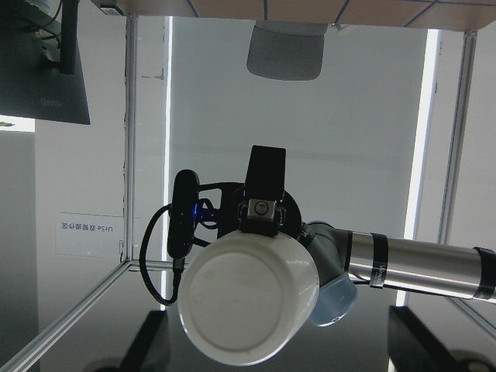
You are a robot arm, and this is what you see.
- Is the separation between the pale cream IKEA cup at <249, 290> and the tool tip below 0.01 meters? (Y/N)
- N
